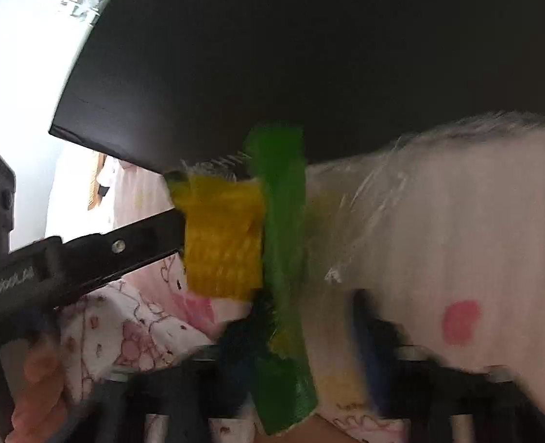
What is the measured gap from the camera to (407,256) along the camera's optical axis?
110mm

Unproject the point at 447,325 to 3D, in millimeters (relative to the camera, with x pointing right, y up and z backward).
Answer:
(66, -41, -96)

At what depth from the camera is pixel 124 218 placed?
0.916ft

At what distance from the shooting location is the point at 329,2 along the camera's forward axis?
59mm

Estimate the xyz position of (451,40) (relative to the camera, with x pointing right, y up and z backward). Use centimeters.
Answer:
(4.8, 5.1, -6.1)

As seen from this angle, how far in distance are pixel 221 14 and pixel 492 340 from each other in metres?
0.139

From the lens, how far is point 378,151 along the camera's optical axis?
0.408ft

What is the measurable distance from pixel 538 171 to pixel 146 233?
15.4 centimetres

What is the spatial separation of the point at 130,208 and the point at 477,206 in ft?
0.910

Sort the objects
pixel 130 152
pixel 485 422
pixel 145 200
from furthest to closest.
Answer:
pixel 145 200 → pixel 130 152 → pixel 485 422

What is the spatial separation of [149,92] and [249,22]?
51 mm

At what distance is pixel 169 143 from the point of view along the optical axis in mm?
140

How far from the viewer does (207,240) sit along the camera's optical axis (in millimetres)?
100

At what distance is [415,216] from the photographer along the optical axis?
4.23 inches

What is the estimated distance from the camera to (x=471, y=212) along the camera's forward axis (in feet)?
0.302

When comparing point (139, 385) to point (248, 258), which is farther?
point (248, 258)

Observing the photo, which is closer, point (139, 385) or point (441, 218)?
point (139, 385)

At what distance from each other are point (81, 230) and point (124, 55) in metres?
0.413

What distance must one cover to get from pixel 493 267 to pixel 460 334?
0.029 meters

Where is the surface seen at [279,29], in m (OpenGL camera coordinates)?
(0.000, 0.052, -0.070)

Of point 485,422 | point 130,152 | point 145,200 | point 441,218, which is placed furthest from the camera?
point 145,200

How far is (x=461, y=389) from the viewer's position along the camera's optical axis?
0.186 feet
